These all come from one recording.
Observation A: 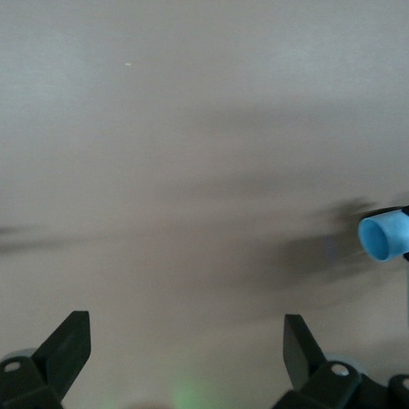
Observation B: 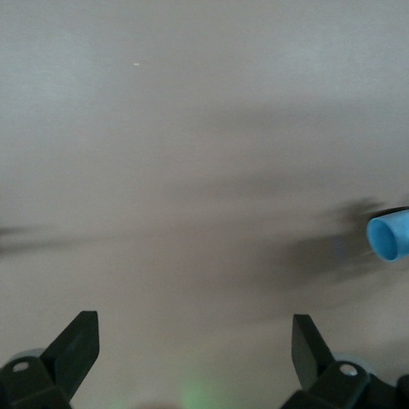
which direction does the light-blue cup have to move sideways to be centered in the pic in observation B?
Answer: left
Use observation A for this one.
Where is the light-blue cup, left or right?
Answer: right
